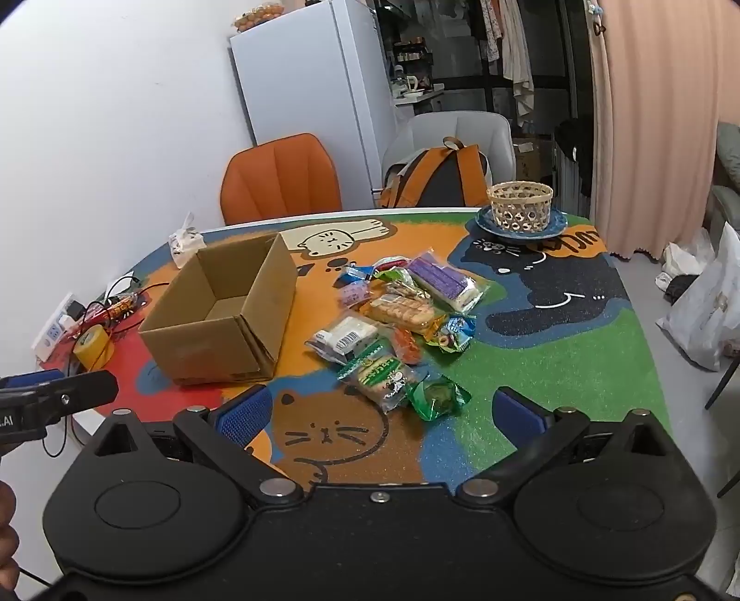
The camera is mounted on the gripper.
[INFO] the point at (245, 74) z-depth: 1133 mm
[INFO] the point at (616, 156) z-depth: 1275 mm
[INFO] the point at (505, 146) z-depth: 884 mm
[INFO] the point at (392, 194) z-depth: 1013 mm
